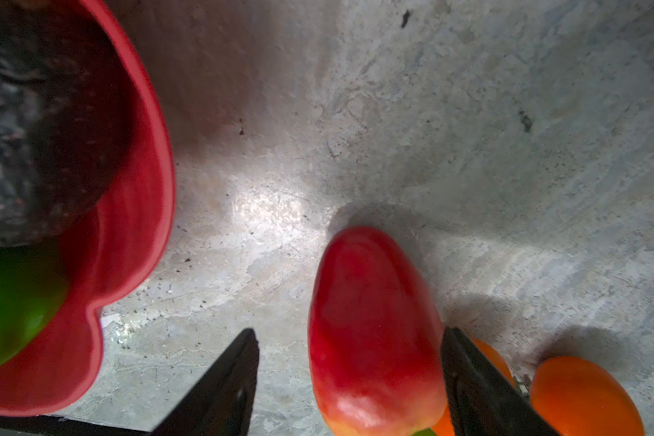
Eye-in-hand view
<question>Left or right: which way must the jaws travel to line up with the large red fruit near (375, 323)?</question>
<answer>Right</answer>
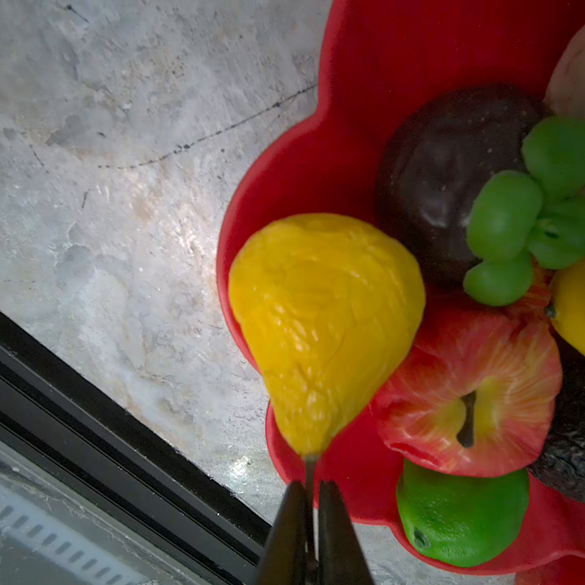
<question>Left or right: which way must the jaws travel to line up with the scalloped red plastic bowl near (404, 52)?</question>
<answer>Right</answer>
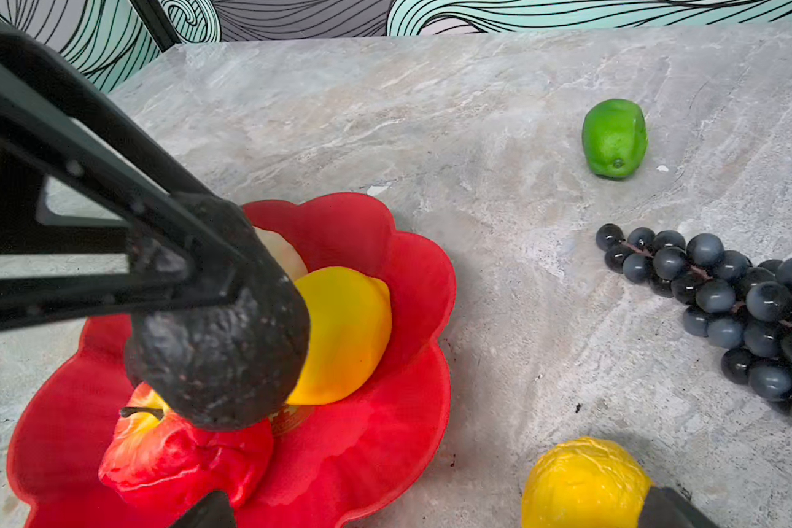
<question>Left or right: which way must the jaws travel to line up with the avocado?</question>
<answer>Left</answer>
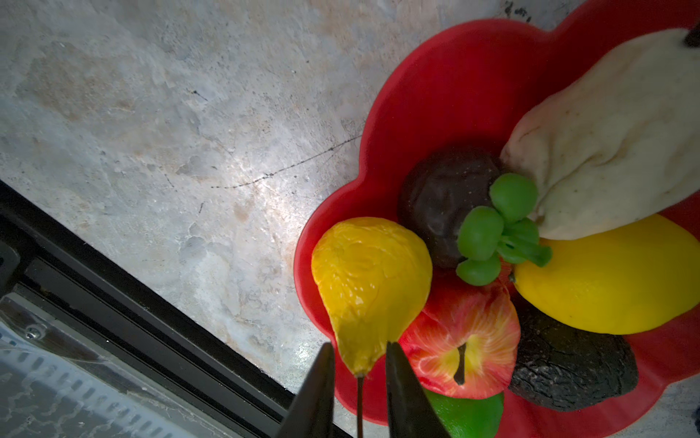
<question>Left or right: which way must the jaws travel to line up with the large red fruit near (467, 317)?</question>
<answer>Right</answer>
